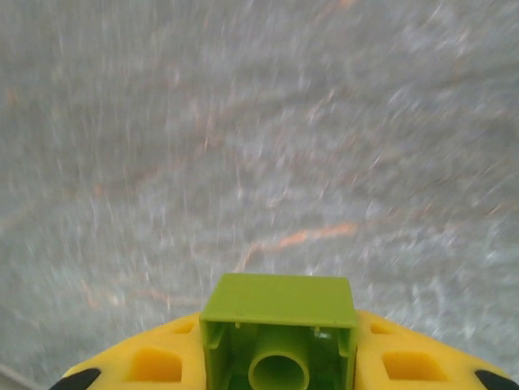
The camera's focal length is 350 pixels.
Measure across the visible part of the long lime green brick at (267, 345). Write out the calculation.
True size: about 3.1 cm
Endpoints: (203, 345), (355, 345)
Size in the image = 355 - 203 = 152 px
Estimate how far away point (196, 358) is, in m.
0.068
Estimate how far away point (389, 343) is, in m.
0.073
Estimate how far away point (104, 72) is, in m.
0.338
